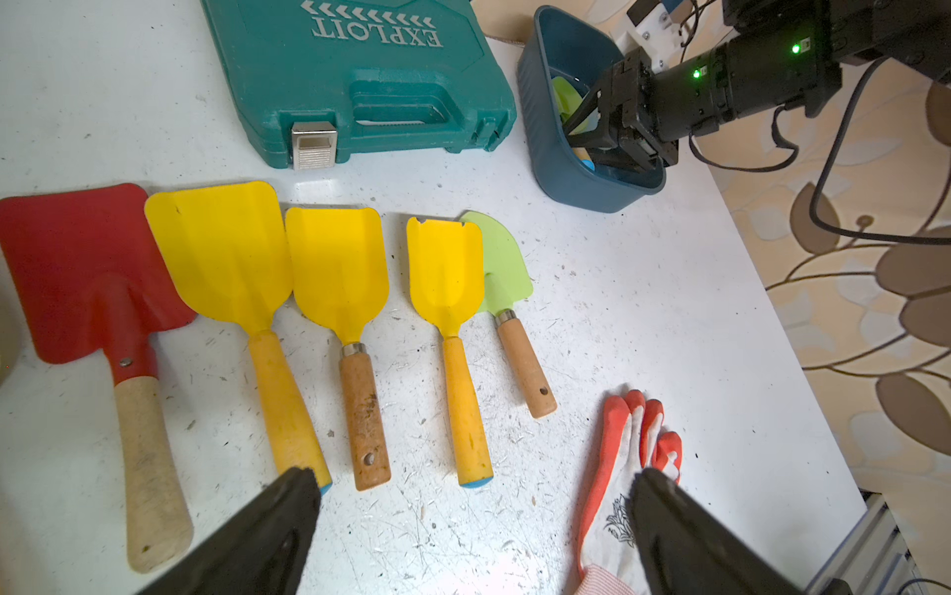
Q1. Give the lateral move that would center the gripper on the red shovel at column 80, row 251. Measure in millimetres.
A1. 231 millimeters to the left

Q2. What's the camera's distance to the red shovel at column 80, row 251 (millimetres)?
A2. 195 millimeters

Q3. In image space from the wrist cam, does the gripper go up or down toward the red shovel at column 80, row 251?
A3. Up

